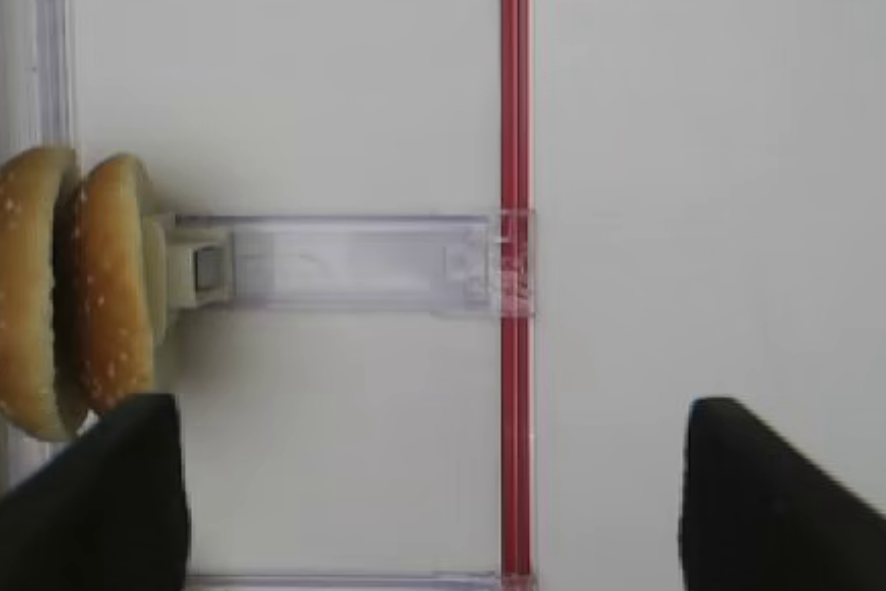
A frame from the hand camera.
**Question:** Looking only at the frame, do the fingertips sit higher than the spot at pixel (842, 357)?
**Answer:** No.

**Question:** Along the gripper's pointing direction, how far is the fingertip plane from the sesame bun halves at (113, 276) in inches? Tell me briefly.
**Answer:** Looks like 5.9in.

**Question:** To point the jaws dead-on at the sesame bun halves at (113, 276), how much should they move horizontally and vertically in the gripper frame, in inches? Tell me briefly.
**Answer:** Move the gripper 3.5in left and 1.8in down.

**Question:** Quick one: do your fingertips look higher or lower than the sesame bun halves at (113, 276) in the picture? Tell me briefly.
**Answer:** The fingertips are lower in the picture.

